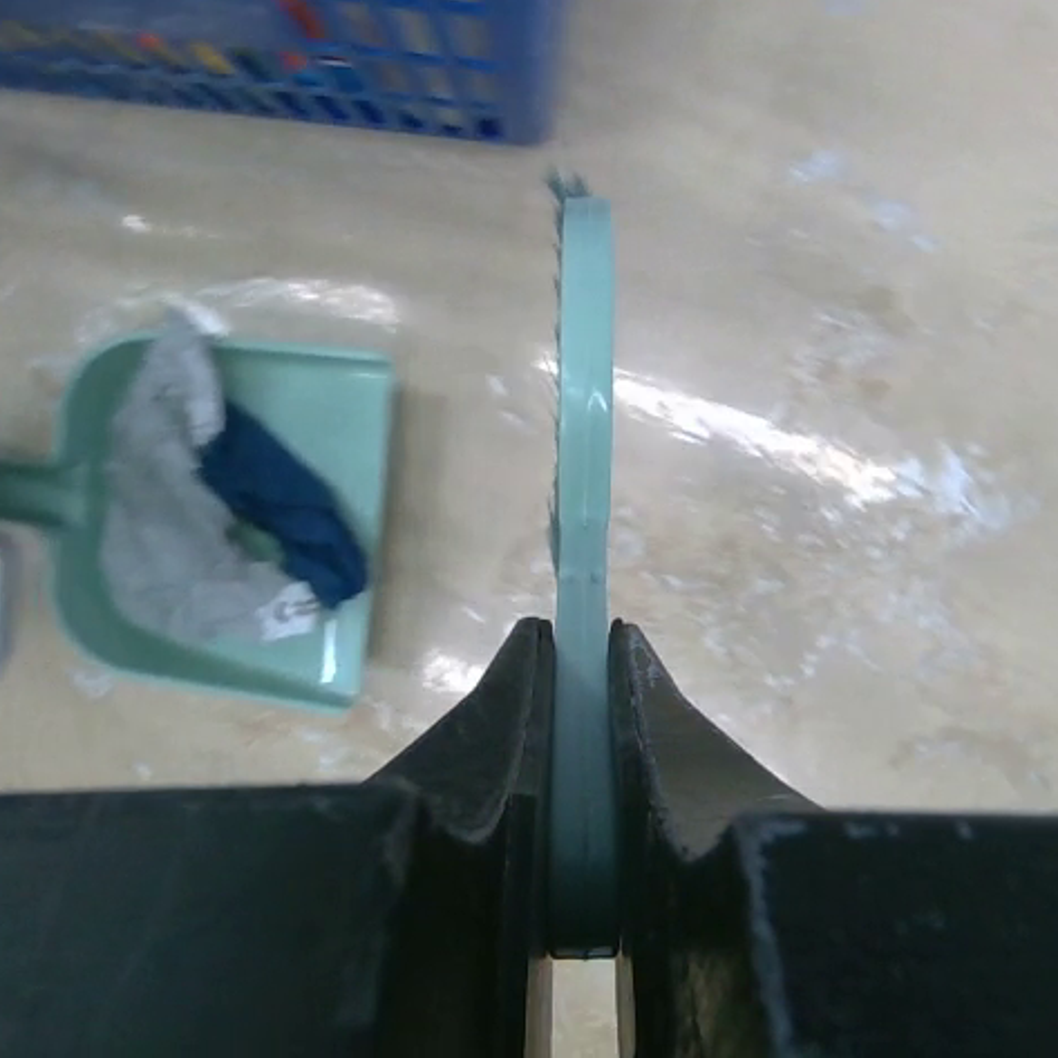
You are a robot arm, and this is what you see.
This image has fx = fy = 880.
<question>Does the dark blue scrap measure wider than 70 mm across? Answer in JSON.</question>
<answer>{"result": false}</answer>
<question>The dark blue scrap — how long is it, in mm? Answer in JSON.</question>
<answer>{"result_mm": 89}</answer>
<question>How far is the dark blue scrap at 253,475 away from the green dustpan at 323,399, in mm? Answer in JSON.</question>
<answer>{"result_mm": 43}</answer>
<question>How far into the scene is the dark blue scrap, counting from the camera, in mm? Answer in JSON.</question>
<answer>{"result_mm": 366}</answer>
